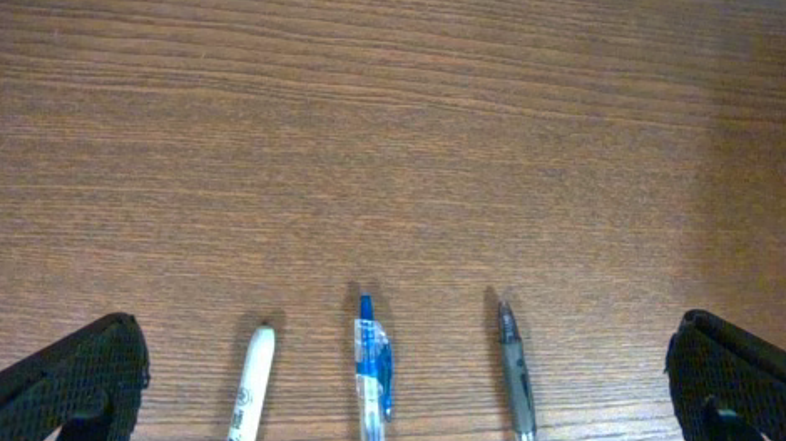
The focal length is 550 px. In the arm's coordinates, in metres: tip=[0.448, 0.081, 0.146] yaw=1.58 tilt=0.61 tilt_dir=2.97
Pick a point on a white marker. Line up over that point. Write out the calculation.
White marker: pixel (260, 348)
Spot straight below the gripper: (370, 271)
Gap right in the image ≈ -0.047 m
Gap up in the image ≈ -0.032 m
Image right, in the arm's axes = (cos(yaw), sin(yaw)) = (cos(1.58), sin(1.58)) = (-0.009, 1.000)
Image up, in the arm's axes = (-sin(yaw), cos(yaw)) = (-1.000, -0.009)
Move = gap right · image right + gap up · image up = -0.047 · (-0.009, 1.000) + (-0.032) · (-1.000, -0.009) = (0.032, -0.047) m
Goal = tip + move = (0.448, 0.081) + (0.032, -0.047) = (0.480, 0.034) m
Distance to move = √(0.032² + (-0.047)²) = 0.057 m
Lined up before the move (within 0.02 m)? 0.057 ≥ 0.02, so no
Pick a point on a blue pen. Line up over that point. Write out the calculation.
Blue pen: pixel (372, 341)
Spot straight below the gripper: (370, 271)
Gap right in the image ≈ 0.001 m
Gap up in the image ≈ -0.029 m
Image right, in the arm's axes = (cos(yaw), sin(yaw)) = (cos(1.58), sin(1.58)) = (-0.009, 1.000)
Image up, in the arm's axes = (-sin(yaw), cos(yaw)) = (-1.000, -0.009)
Move = gap right · image right + gap up · image up = 0.001 · (-0.009, 1.000) + (-0.029) · (-1.000, -0.009) = (0.029, 0.001) m
Goal = tip + move = (0.448, 0.081) + (0.029, 0.001) = (0.477, 0.082) m
Distance to move = √(0.029² + 0.001²) = 0.029 m
Lined up before the move (within 0.02 m)? 0.029 ≥ 0.02, so no
